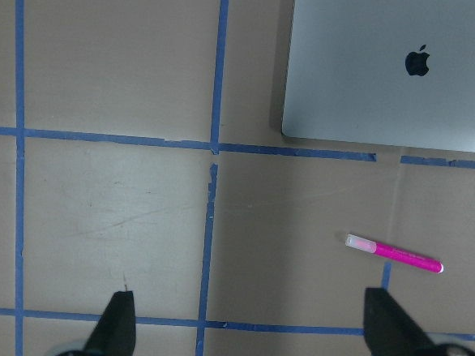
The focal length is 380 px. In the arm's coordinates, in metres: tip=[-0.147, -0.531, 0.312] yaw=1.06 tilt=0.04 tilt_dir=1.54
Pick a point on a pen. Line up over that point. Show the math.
Pen: at (394, 253)
Spot straight below the gripper: (221, 183)
Error right in the picture ≈ 0.223 m
Error up in the picture ≈ -0.095 m
Picture right, in the arm's axes = (cos(yaw), sin(yaw)) = (cos(1.06), sin(1.06)) = (0.489, 0.872)
Picture up, in the arm's axes = (-sin(yaw), cos(yaw)) = (-0.872, 0.489)
Move = error right × picture right + error up × picture up = 0.223 × (0.489, 0.872) + (-0.095) × (-0.872, 0.489) = (0.192, 0.148) m
New position = tip + move = (-0.147, -0.531) + (0.192, 0.148) = (0.045, -0.383) m
Distance to move = √(0.192² + 0.148²) = 0.242 m
Lined up before moving (within 0.02 m)? 0.242 ≥ 0.02, so no
